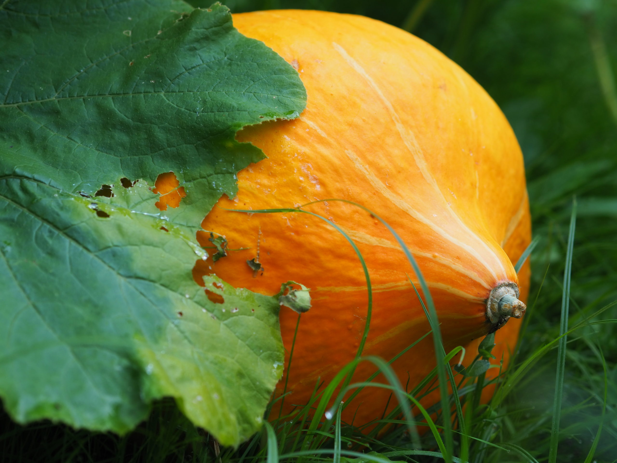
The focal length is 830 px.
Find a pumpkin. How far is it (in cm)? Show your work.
Position in the image: (394, 173)
Edge pixels: (345, 16), (425, 402)
Size in the image = √((425 − 345)² + (402 − 16)²) = 394 px
Actual size ≈ 24.8 cm
Distance = focal length × actual size / size in the image = 830 × 24.8 / 394 = 52.2 cm
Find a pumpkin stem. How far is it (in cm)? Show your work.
Position in the image: (504, 304)
Edge pixels: (492, 331), (513, 282)
Size in the image = √((513 − 492)² + (331 − 282)²) = 53 px
Actual size ≈ 3.2 cm
Distance = focal length × actual size / size in the image = 830 × 3.2 / 53 = 50.1 cm
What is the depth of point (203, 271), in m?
0.496
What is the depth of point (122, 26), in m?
0.565
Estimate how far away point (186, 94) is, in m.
0.522
